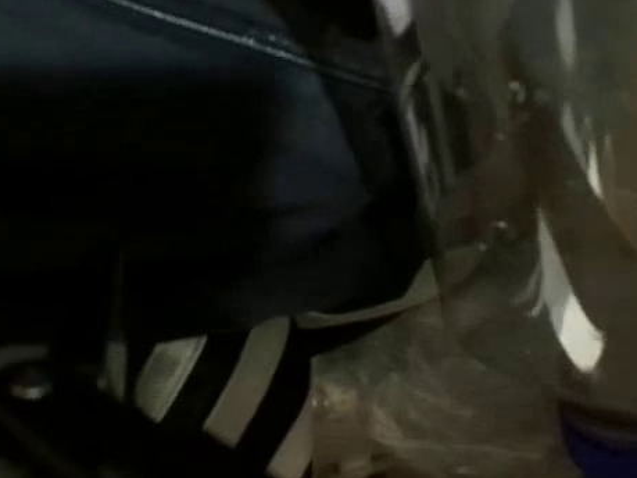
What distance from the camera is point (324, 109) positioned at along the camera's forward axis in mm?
204

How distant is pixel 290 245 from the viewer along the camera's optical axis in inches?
8.33

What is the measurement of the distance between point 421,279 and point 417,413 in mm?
34

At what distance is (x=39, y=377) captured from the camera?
11.4 centimetres

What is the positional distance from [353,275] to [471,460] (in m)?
0.061

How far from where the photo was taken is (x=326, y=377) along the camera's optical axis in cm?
25.5

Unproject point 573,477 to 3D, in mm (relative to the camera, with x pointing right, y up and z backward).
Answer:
(62, -58, -263)

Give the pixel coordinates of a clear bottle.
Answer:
[568,88]

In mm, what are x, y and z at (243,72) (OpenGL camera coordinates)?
(-15, 33, -202)

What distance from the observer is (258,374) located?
234mm

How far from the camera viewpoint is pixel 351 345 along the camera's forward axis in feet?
0.826

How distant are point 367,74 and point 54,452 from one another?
0.119m

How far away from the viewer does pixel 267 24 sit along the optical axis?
7.91 inches

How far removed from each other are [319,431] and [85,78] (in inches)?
4.45

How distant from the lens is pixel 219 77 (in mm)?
202
